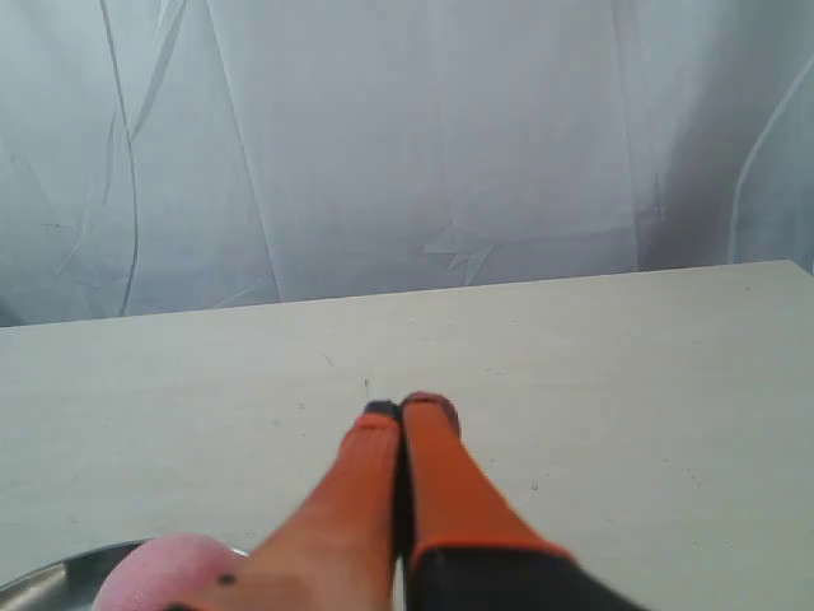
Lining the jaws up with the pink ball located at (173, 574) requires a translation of 108 millimetres to the left and 165 millimetres down.
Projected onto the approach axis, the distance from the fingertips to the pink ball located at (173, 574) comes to 133 millimetres.
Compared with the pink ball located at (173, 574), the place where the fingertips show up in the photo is higher.
